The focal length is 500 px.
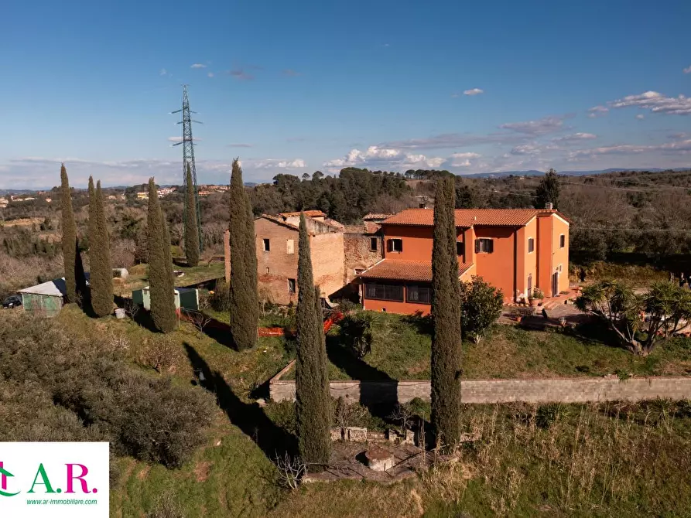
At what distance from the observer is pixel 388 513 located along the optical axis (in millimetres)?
13812

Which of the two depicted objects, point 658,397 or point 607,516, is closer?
point 607,516

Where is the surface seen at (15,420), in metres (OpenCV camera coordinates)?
(-9.52, 4.67, 14.37)

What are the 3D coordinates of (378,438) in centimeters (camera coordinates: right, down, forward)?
(116, 625, 1731)

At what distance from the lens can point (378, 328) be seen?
2358cm

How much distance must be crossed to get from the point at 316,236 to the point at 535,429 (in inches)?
658

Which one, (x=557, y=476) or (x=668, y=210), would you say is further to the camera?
(x=668, y=210)

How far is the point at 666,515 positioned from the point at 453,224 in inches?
408

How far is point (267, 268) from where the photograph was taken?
1189 inches

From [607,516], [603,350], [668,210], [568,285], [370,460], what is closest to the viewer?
[607,516]

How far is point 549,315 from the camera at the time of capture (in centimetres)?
2456

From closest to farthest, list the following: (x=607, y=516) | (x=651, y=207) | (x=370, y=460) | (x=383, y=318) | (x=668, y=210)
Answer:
(x=607, y=516)
(x=370, y=460)
(x=383, y=318)
(x=668, y=210)
(x=651, y=207)

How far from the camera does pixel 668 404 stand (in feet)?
57.4

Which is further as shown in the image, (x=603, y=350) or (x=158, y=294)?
(x=158, y=294)

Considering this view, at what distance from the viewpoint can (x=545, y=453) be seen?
1554 centimetres

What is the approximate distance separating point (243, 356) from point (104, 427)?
828cm

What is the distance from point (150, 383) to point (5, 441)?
17.4ft

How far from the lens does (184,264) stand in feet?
158

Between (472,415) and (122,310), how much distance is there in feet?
67.5

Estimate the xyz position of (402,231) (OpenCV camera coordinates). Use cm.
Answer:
(332, -159, 2894)

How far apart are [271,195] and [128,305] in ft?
149

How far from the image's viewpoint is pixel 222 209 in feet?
238

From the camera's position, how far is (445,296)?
663 inches
